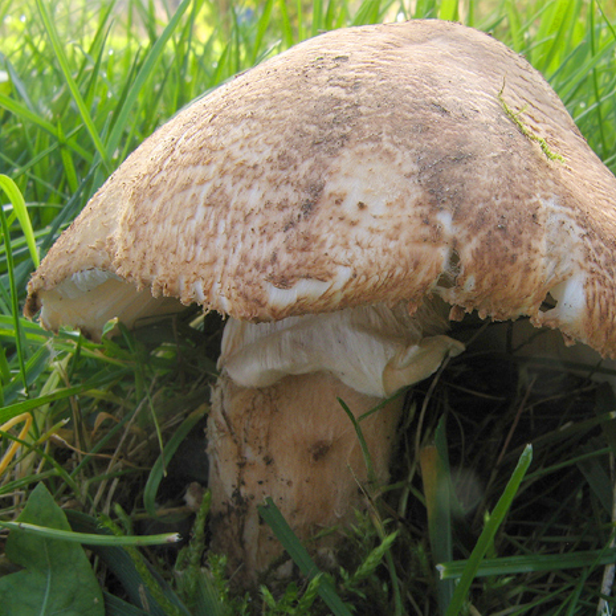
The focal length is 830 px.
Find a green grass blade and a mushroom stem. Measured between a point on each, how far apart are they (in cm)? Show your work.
Green grass blade: at (537, 563), depth ≈ 15.4 cm
Mushroom stem: at (311, 420), depth ≈ 16.2 cm
Difference in the image plane ≈ 5.0 cm
Depth difference = 16.2 − 15.4 = 0.8 cm
Straight-line distance = √(difference in the image plane² + depth difference²) = √(5.0² + 0.8²) = 5.1 cm
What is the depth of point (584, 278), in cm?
12.5
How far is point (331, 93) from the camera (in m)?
0.136
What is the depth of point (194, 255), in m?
0.125
